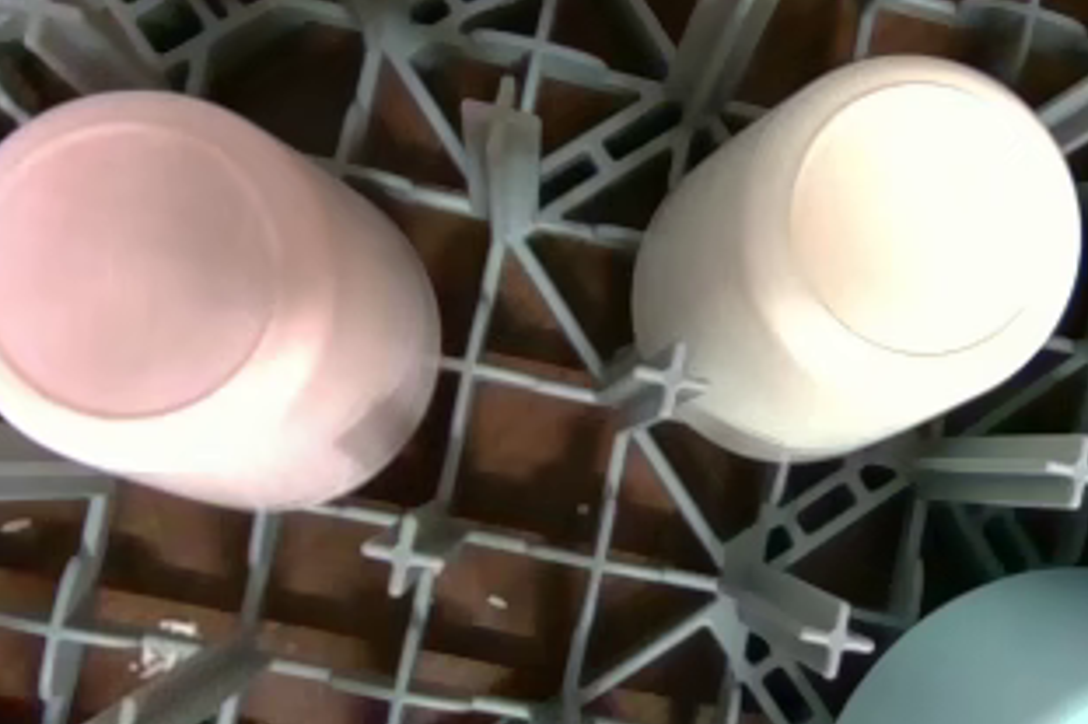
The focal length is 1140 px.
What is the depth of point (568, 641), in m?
0.28
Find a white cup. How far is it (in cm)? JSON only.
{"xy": [858, 260], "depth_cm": 17.6}
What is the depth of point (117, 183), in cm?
16.5
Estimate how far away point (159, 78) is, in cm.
23.5
